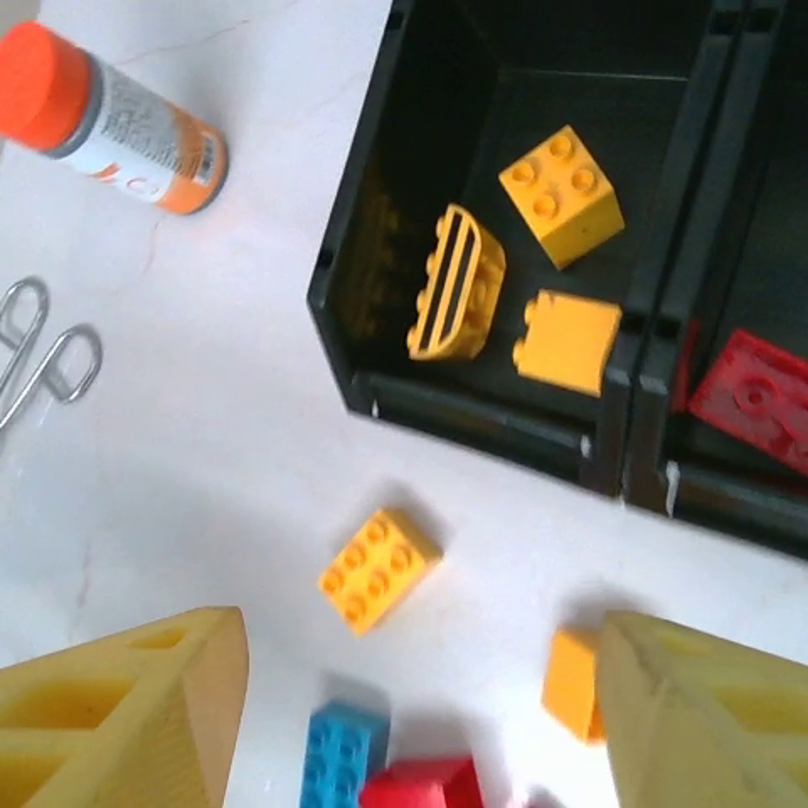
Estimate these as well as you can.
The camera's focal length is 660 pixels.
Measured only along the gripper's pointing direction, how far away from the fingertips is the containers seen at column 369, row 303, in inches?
7.3
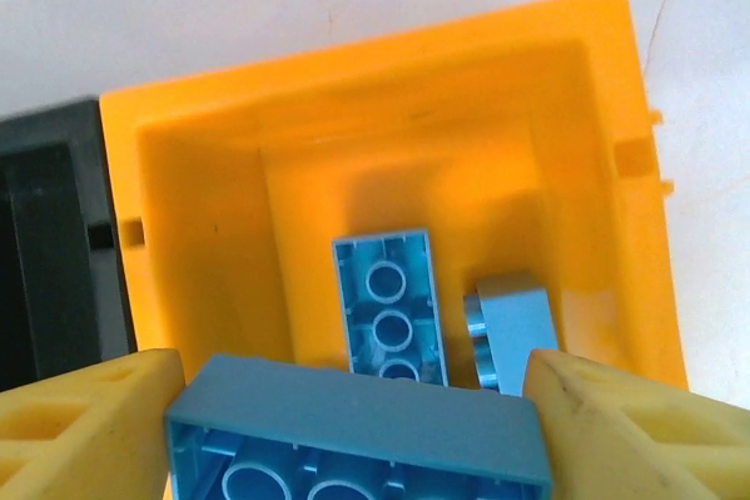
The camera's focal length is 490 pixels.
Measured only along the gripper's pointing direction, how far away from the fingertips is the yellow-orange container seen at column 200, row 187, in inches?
2.3
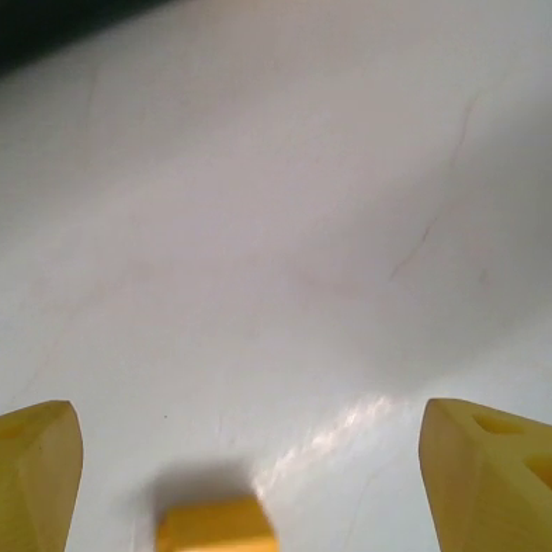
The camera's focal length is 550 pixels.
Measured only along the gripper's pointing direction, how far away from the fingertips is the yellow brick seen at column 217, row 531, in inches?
2.5
